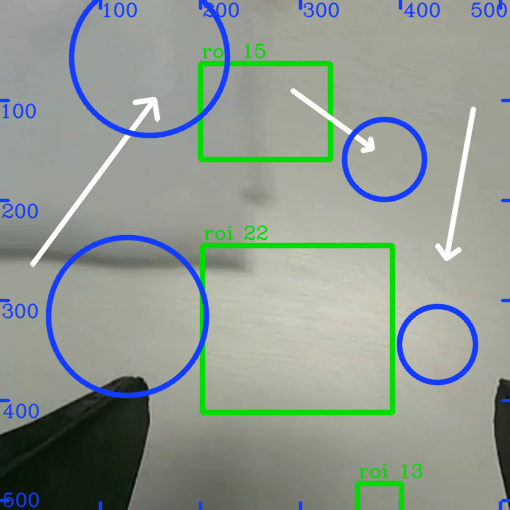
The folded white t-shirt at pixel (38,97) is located 27.1 cm from the end effector's fingertips.
